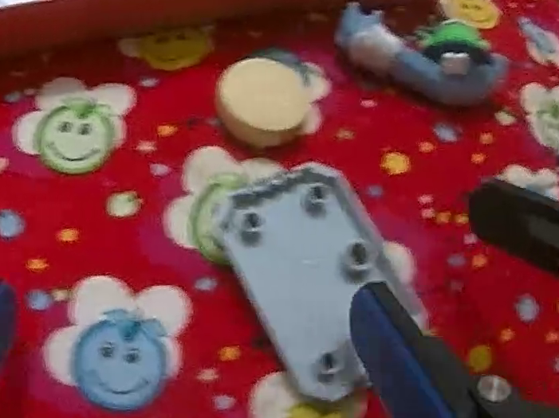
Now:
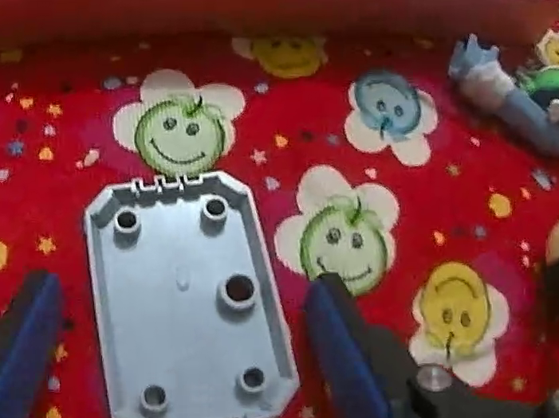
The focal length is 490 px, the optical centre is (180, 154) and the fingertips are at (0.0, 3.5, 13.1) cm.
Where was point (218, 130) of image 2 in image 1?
[108, 126]
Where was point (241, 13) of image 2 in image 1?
[122, 16]
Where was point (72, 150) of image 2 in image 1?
out of view
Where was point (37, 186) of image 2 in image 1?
out of view
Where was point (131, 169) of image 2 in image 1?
[33, 171]
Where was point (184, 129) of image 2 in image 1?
[78, 130]
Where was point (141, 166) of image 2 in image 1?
[42, 167]
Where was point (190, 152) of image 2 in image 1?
[84, 150]
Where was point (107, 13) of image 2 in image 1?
[3, 35]
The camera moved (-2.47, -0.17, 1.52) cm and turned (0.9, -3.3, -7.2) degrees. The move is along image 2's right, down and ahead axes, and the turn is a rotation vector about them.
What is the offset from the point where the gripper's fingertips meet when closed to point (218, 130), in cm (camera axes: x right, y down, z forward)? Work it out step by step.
In image 1: (108, 126)
Lens distortion: small
Without the rotation = (108, 126) rotated by (-0.9, 3.3, 7.2) degrees = (140, 127)
Shift in x = 140 - 218 = -78 px
Pixels from centre = 140 - 180 = -40 px
Depth = (focal length * move right - pixels from centre * move ahead) / shift = (490 * (-2.47) - (-40) * 1.52) / (-78) = (-1210.3 - (-60.8)) / (-78) = -1149.5 / (-78) = 14.7 cm
Right of the camera = (x - centre x) * depth / focal length = (218 - 180) * 14.7 / 490 = 1.1 cm
Down from the camera = (y - centre y) * depth / focal length = (130 - 154) * 14.7 / 490 = -0.7 cm
From the fingertips = (right, down, depth) - fingertips = (1.1, -0.7, 14.7) - (0.0, 3.5, 13.1) = (1.1, -4.2, 1.6) cm
Between the fingers? no
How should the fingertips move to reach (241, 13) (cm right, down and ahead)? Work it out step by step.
In image 1: (122, 16)
Lens distortion: small
Without the rotation = (122, 16) rotated by (-0.9, 3.3, 7.2) degrees = (168, 20)
Shift in x = 168 - 241 = -73 px
Pixels from centre = 168 - 180 = -12 px
Depth = (focal length * move right - pixels from centre * move ahead) / shift = (490 * (-2.47) - (-12) * 1.52) / (-73) = (-1210.3 - (-18.24)) / (-73) = -1192.06 / (-73) = 16.3 cm
Right of the camera ≈ 2.1 cm
Down from the camera ≈ -4.9 cm
From the fingertips = (right, down, depth) - fingertips = (2.1, -4.9, 16.3) - (0.0, 3.5, 13.1) = (2.1, -8.4, 3.2) cm
Between the fingers? no
